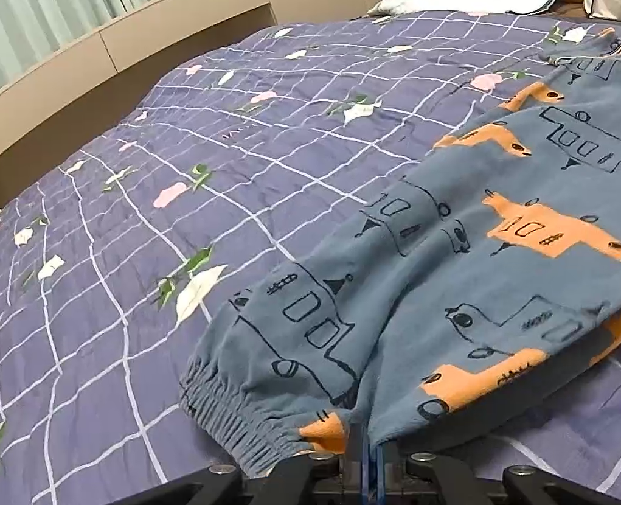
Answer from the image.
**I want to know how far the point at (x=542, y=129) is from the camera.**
About 29.1cm

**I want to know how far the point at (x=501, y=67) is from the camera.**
About 47.9cm

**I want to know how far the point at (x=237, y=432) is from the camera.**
About 18.0cm

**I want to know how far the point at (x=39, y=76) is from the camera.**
About 131.9cm

